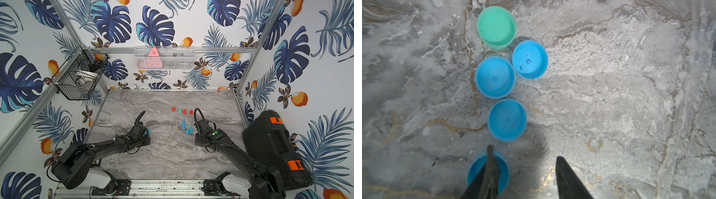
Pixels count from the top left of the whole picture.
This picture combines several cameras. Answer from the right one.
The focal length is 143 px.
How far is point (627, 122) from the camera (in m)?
0.126
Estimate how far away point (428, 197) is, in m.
0.089
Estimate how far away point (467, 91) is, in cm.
9.8
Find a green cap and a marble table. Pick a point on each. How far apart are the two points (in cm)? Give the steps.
Green cap: pixel (497, 26), depth ~ 9.8 cm
Marble table: pixel (613, 96), depth ~ 12.5 cm
Offset across the image ~ 10.6 cm
Depth offset = 12.5 - 9.8 = 2.7 cm
Total distance = sqrt(offset across the image**2 + depth offset**2) = sqrt(10.6**2 + 2.7**2) = 10.9 cm
